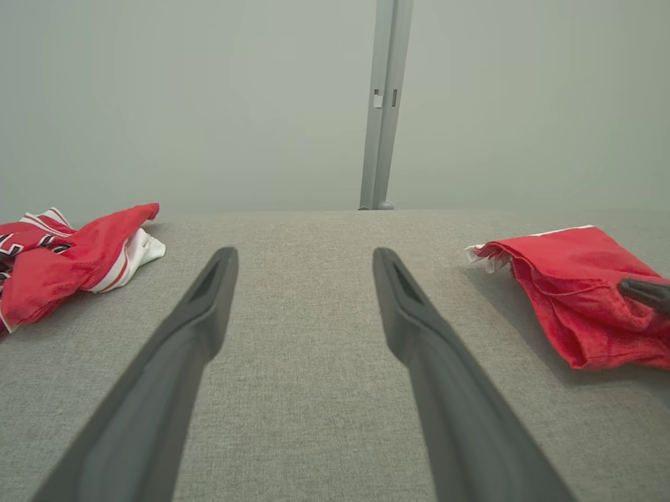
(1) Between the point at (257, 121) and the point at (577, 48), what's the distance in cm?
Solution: ~68.7 cm
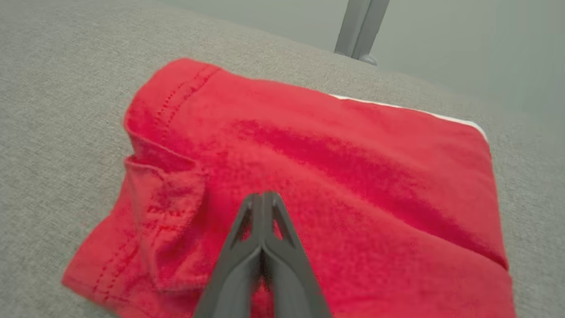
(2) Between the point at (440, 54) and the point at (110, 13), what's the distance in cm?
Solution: ~55.4 cm
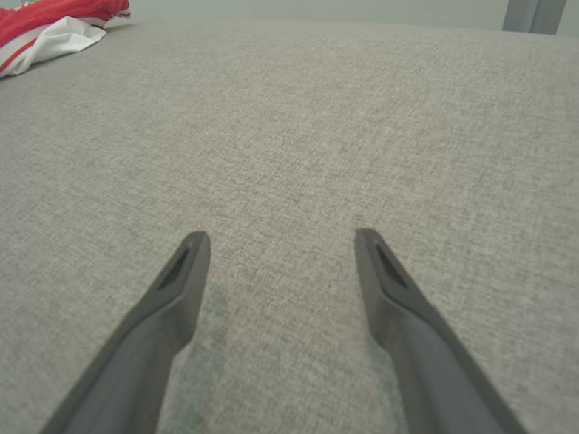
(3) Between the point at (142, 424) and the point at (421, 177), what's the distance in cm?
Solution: ~12.1 cm
